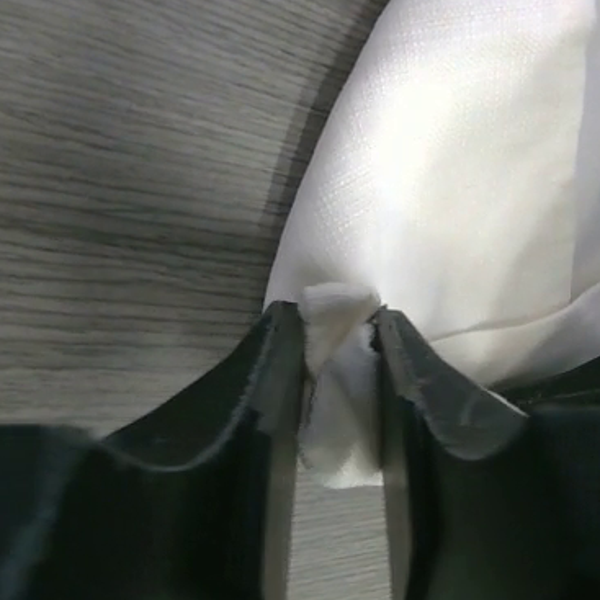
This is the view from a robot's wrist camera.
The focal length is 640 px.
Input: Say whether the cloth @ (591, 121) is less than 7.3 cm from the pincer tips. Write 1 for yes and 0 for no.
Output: 0
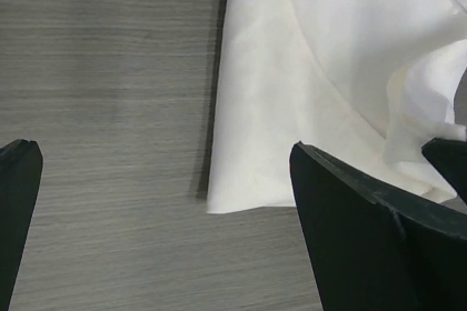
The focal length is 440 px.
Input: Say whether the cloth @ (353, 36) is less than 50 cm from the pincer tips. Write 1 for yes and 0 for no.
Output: 1
